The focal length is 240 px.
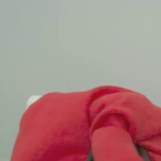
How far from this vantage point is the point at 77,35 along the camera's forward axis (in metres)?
0.629

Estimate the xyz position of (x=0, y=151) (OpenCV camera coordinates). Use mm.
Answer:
(-272, 244, 832)

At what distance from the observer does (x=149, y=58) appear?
1.943 ft

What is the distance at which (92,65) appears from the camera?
0.640 metres

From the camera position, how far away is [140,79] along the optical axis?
0.615 metres

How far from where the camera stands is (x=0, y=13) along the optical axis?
0.670m

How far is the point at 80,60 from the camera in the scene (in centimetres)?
64.6

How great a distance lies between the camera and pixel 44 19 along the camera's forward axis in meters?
0.641

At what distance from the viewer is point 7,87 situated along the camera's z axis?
0.736 meters

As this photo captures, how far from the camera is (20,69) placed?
70.5cm
